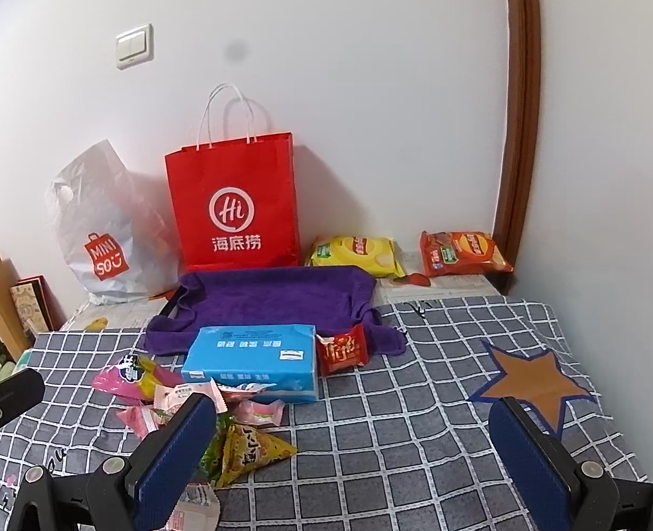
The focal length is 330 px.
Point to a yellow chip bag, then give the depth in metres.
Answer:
(354, 256), 0.636 metres

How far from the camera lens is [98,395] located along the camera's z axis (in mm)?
355

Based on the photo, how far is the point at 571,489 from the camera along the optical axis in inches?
1.83

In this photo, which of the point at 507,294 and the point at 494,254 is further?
the point at 507,294

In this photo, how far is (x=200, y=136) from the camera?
0.600 meters

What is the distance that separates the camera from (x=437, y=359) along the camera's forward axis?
410 mm

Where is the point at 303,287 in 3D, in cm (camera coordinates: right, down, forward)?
(-4.3, 3.9, 59.8)

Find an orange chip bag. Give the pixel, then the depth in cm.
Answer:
(465, 253), 64.4 cm

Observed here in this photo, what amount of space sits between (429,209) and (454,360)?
0.389m

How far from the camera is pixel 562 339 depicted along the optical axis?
0.467 metres

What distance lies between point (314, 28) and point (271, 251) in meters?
0.449

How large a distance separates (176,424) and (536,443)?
0.105 m

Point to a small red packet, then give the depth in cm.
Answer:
[343,357], 39.4 cm

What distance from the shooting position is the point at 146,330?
433 mm

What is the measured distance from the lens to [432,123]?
2.000ft

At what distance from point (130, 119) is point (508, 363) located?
82.9 centimetres

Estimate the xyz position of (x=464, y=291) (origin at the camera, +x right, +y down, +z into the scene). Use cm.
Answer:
(26.0, 4.6, 58.3)

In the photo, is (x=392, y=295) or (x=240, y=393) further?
(x=392, y=295)

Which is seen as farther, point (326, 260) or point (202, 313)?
point (326, 260)

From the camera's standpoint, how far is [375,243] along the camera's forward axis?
0.672m
